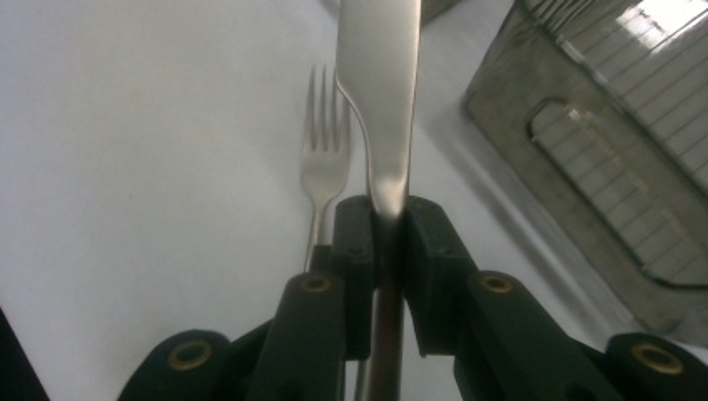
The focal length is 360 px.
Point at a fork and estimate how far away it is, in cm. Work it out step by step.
Position in the image: (326, 141)
Opposite edges: (300, 168), (347, 170)
Apparent span = √((347 − 300)² + (170 − 168)²) = 47 px
Actual span ≈ 2.4 cm
Depth = focal length × actual span / apparent span = 360 × 2.4 / 47 = 18.4 cm
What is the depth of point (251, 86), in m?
0.197
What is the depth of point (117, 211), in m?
0.183
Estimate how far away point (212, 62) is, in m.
0.199
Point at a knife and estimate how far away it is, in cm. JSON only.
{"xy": [379, 24], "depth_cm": 8.0}
